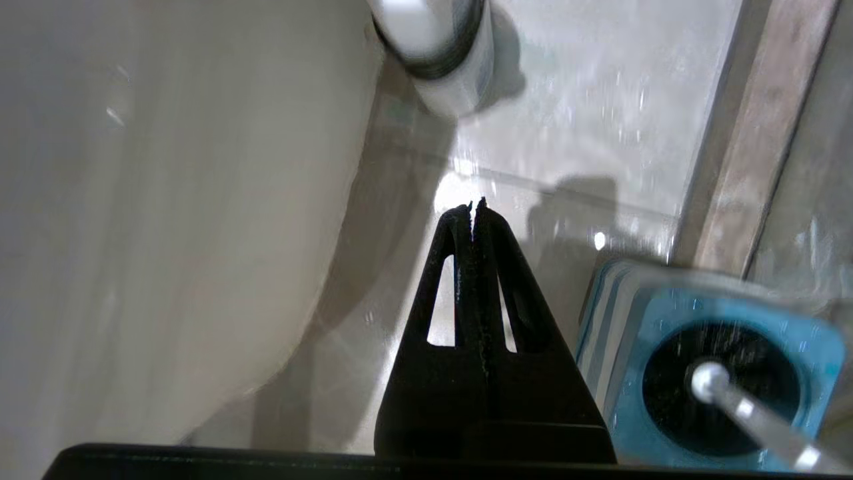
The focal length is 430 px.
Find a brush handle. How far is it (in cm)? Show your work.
Position in the image: (756, 419)
Endpoints: (765, 447), (785, 421)
Size in pixels = sqrt((785 - 765)**2 + (447 - 421)**2) = 33 px
Real size ~ 1.4 cm
Depth = focal length * real size / size in pixels = 430 * 1.4 / 33 = 18.2 cm
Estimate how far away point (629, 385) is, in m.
0.235
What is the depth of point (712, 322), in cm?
22.5
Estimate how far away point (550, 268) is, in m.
0.405
